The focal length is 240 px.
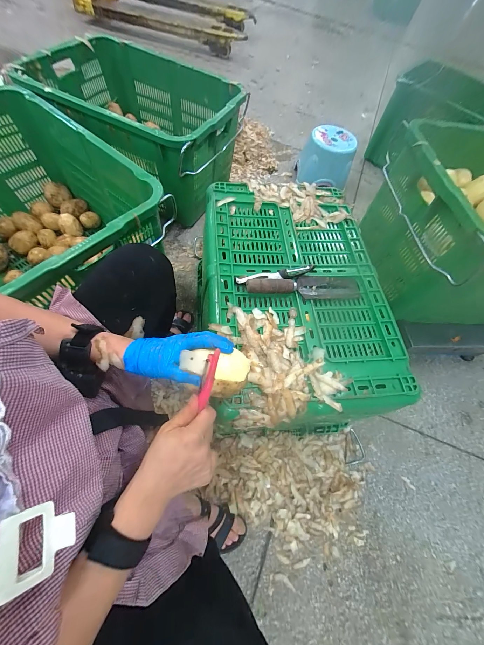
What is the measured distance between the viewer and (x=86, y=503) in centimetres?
25.1

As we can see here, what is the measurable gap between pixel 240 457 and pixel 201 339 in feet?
1.44

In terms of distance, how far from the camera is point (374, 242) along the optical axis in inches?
29.25

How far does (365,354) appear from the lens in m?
0.45

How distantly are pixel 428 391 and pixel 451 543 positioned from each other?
0.39 m

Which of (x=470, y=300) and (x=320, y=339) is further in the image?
(x=470, y=300)

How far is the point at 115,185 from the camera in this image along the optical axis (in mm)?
680

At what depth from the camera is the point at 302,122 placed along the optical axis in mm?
1346

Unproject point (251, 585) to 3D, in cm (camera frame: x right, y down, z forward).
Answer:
(2.3, 61.2, 54.8)

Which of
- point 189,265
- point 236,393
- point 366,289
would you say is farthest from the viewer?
point 189,265

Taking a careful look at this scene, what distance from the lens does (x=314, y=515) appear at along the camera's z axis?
0.61m

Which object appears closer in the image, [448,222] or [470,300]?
[448,222]

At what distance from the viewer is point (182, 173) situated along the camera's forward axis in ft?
2.36

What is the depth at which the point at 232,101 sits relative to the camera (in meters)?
0.75

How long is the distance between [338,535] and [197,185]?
1120 millimetres

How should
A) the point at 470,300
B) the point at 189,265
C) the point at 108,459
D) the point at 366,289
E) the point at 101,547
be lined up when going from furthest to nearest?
the point at 189,265, the point at 470,300, the point at 366,289, the point at 108,459, the point at 101,547

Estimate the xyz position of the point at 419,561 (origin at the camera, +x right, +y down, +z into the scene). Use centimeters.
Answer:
(44.0, 59.5, 58.6)

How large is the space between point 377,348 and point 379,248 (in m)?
0.41

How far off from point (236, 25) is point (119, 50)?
1.18 meters

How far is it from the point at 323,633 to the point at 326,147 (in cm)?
151.4

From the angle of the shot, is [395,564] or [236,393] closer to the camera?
[236,393]

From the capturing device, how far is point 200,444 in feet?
0.94

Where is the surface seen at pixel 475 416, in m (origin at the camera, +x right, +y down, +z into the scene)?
(0.735, 0.296, 0.743)
